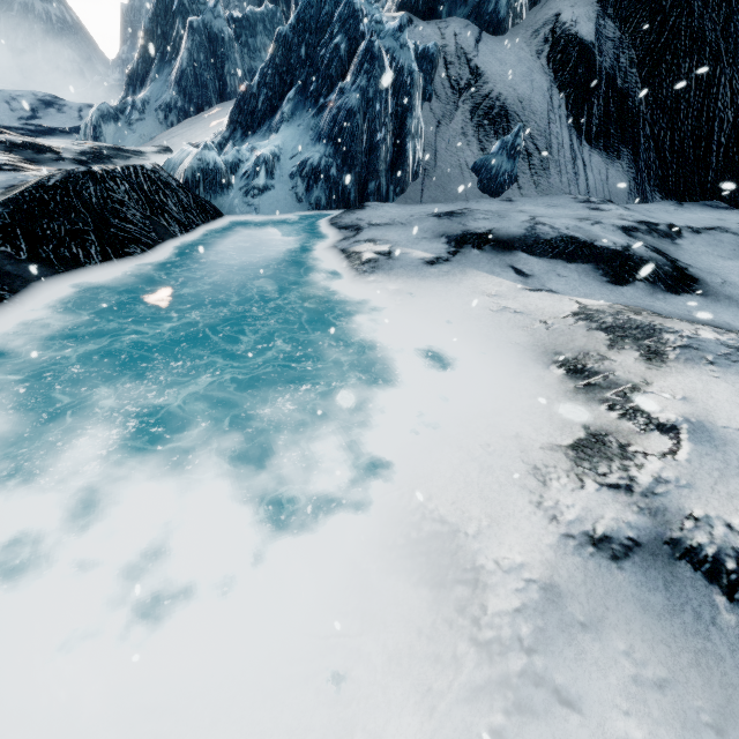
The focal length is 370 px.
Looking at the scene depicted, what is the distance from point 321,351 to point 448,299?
2.43 meters

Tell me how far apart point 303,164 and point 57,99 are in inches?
1659

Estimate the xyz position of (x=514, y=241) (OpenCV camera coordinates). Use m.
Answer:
(3.06, -2.70, 7.81)

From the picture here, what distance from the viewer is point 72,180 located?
23.0 feet

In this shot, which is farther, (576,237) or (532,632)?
(576,237)

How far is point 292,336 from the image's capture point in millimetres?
5289

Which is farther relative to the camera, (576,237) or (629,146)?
(629,146)

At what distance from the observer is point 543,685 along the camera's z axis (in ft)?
6.36

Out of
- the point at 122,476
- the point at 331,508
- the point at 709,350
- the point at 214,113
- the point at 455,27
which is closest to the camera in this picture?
the point at 331,508

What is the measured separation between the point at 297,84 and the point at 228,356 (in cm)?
1231

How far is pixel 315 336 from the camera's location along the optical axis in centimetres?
527

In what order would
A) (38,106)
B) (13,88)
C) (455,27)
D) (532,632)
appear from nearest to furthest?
(532,632) < (455,27) < (38,106) < (13,88)

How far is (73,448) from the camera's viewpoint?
3385 millimetres

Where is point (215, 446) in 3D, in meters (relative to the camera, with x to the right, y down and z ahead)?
(-1.46, 0.73, 3.50)

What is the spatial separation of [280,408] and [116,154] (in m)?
16.9

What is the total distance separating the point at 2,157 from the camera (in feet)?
36.9

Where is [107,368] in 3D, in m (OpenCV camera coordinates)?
(-3.13, -0.01, 4.43)

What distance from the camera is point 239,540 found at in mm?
2727

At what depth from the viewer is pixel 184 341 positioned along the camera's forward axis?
16.6 ft

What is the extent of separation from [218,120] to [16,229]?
16.3 meters

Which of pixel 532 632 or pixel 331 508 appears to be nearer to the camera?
pixel 532 632

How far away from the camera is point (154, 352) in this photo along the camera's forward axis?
478 centimetres

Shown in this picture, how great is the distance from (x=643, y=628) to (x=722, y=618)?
1.57 ft
